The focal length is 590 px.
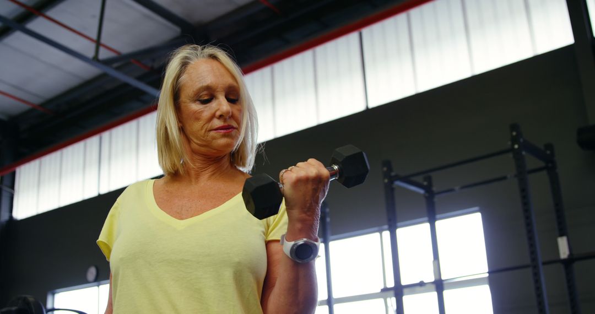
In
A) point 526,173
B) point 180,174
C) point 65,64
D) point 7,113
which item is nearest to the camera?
point 180,174

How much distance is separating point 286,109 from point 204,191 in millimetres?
5458

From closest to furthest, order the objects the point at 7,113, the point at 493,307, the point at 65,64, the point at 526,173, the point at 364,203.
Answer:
the point at 526,173
the point at 493,307
the point at 364,203
the point at 65,64
the point at 7,113

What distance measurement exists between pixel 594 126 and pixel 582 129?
0.08m

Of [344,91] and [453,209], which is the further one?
[344,91]

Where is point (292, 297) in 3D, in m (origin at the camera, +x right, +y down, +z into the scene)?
(-0.01, 0.24, 1.03)

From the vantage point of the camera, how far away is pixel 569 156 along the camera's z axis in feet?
15.2

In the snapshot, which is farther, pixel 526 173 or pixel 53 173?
pixel 53 173

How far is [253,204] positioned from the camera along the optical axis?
3.11 feet

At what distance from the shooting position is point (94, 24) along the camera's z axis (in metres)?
6.80

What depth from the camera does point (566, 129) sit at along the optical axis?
4.71 metres

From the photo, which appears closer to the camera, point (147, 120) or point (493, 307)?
point (493, 307)

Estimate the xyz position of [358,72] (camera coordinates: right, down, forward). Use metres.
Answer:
(0.63, -0.87, 6.13)

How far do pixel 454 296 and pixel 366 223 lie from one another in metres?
1.05

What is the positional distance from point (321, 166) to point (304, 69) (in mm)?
5674

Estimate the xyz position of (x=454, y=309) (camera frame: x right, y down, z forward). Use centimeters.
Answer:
(135, 131, 509)

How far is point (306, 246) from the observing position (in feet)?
3.25

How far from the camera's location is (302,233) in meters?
1.00

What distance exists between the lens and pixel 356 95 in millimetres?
6102

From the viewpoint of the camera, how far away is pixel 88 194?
834cm

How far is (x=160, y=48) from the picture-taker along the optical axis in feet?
23.0

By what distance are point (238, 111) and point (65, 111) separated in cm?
842

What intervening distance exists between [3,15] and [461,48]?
5106 mm
